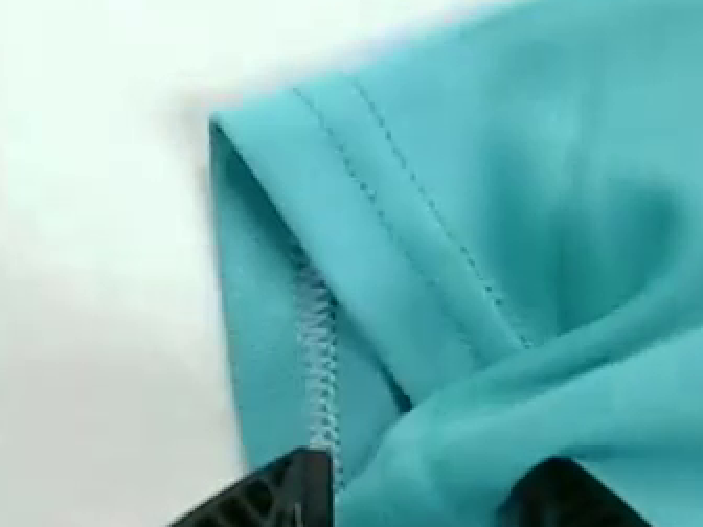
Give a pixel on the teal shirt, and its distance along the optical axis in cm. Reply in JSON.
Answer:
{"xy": [649, 239], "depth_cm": 13.5}

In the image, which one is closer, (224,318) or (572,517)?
(572,517)

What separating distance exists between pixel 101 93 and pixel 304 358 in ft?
0.178

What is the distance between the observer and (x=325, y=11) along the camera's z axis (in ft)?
0.494

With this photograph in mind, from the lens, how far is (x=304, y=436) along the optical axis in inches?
5.90

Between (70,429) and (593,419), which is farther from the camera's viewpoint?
(70,429)

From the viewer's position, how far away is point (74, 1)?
15.6 centimetres

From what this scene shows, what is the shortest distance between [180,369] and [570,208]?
70mm

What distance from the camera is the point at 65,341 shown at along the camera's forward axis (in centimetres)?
16.3

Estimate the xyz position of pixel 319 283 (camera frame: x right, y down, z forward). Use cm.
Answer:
(-0.5, 0.3, 14.7)

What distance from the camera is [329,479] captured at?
5.04 inches

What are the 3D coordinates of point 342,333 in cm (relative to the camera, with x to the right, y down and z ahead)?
(-0.1, 1.1, 14.8)

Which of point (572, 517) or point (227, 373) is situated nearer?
point (572, 517)

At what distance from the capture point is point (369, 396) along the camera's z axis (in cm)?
14.8

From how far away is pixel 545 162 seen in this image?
13.9 cm

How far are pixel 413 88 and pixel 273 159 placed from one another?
23 millimetres

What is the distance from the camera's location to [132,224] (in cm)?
15.9

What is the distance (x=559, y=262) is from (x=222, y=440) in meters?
0.065
